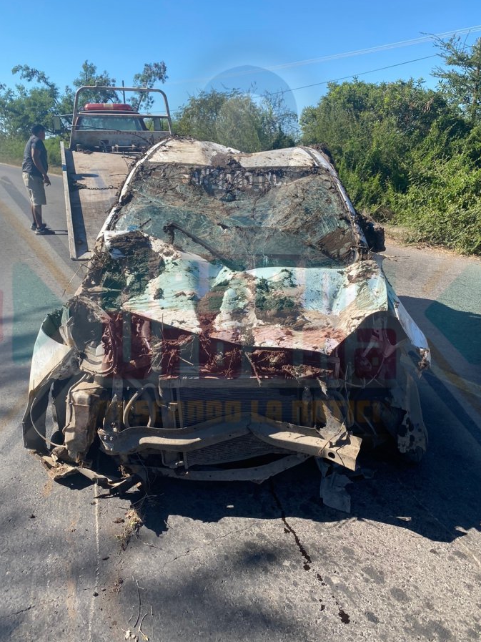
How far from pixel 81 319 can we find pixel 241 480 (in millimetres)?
1458

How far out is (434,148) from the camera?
1126 centimetres

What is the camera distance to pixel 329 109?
14.8 m

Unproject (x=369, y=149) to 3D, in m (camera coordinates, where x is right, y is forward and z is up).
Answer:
(3.28, 11.96, 4.33)

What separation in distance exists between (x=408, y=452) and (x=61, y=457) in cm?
229

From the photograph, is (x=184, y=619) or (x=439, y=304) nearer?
(x=184, y=619)

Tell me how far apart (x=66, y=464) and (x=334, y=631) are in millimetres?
1892

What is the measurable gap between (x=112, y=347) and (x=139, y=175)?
7.67 feet

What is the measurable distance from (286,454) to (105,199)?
4.32 meters

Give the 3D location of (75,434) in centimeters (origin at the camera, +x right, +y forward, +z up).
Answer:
(-101, 292, -69)

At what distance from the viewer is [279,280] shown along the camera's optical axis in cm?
336

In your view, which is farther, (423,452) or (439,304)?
(439,304)

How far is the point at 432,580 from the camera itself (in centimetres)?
248

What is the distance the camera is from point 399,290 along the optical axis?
23.2 ft

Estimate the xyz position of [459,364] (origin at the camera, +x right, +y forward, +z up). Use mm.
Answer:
(2261, 4907, -450)

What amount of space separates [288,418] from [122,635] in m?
1.39

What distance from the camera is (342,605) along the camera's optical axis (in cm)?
233

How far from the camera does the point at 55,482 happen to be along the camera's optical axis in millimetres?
3161

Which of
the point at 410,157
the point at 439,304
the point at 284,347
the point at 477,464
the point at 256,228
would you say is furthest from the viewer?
the point at 410,157

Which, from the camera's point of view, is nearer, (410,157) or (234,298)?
(234,298)

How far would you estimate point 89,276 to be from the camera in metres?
3.43

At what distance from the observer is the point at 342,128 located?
13.3 meters

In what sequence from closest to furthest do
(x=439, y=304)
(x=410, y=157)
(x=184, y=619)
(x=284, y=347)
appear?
1. (x=184, y=619)
2. (x=284, y=347)
3. (x=439, y=304)
4. (x=410, y=157)
